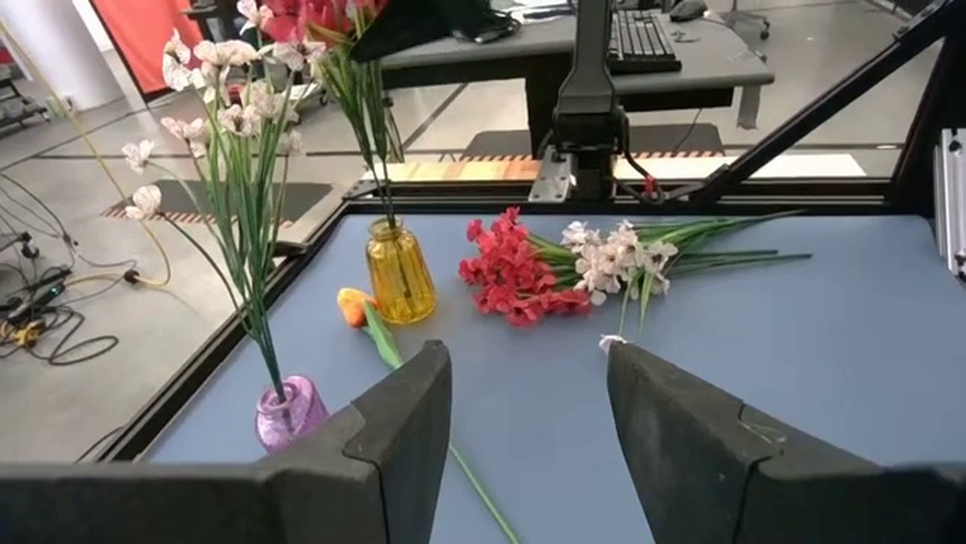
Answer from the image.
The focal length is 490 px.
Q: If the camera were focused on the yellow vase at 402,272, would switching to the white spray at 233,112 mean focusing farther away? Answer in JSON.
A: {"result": "no"}
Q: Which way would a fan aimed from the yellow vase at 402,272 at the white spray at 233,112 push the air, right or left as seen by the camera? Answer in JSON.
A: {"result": "left"}
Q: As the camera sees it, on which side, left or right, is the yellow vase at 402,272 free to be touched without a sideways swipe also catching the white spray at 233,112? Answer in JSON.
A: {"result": "right"}
